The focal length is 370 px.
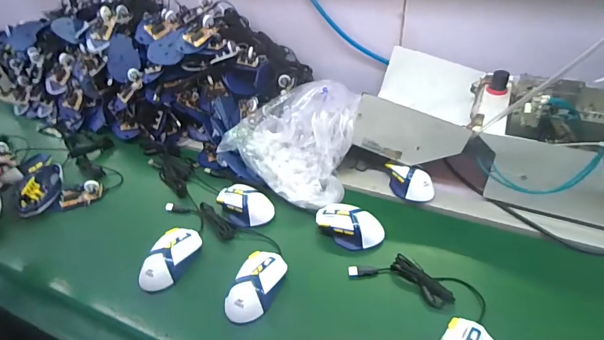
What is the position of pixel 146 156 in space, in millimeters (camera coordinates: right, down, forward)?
(-386, -32, 924)

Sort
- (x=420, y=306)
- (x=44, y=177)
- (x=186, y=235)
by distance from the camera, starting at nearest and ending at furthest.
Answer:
(x=420, y=306) → (x=186, y=235) → (x=44, y=177)

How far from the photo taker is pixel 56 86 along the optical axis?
3.512ft

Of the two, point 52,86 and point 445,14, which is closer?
point 445,14

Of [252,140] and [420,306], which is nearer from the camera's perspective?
[420,306]

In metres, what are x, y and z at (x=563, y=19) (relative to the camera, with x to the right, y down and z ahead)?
(0.465, -0.267, 0.665)

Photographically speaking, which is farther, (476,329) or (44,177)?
(44,177)

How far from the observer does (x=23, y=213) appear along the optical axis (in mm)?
816

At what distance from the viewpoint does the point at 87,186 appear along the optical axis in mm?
826

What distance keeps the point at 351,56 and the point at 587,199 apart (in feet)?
1.898

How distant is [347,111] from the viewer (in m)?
0.746

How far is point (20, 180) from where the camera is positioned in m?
0.879

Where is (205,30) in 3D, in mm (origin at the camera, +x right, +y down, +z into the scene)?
(-225, -325, 871)

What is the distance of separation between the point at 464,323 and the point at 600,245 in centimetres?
31.0

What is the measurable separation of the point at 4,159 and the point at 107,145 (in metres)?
0.221

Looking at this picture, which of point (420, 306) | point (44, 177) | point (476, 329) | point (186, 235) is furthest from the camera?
point (44, 177)

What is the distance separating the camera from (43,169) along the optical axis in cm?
86.6

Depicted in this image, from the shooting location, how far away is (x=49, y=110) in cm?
111.3

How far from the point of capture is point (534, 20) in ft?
2.295

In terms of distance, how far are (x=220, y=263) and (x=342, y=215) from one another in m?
0.240

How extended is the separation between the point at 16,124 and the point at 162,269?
0.848m

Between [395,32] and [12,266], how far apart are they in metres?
0.950

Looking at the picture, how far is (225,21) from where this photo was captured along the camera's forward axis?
948 millimetres
